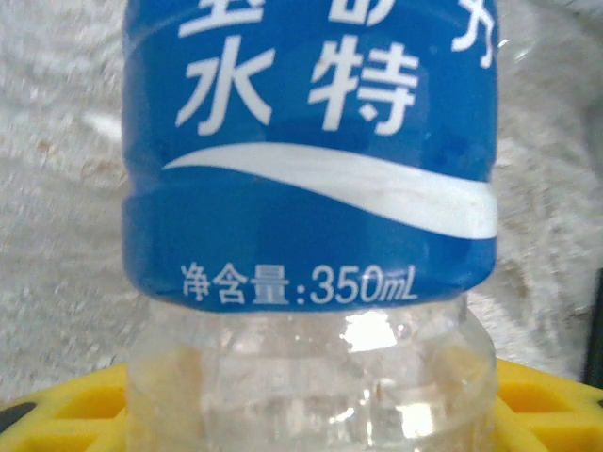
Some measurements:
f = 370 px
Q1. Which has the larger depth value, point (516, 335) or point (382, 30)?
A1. point (516, 335)

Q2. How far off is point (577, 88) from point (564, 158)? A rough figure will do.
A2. 5 in

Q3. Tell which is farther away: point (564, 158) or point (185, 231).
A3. point (564, 158)

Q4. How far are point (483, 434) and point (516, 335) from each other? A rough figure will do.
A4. 9 in

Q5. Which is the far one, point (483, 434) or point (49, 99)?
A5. point (49, 99)

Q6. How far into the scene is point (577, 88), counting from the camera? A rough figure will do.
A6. 17 in

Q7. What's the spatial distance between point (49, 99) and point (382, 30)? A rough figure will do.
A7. 8 in

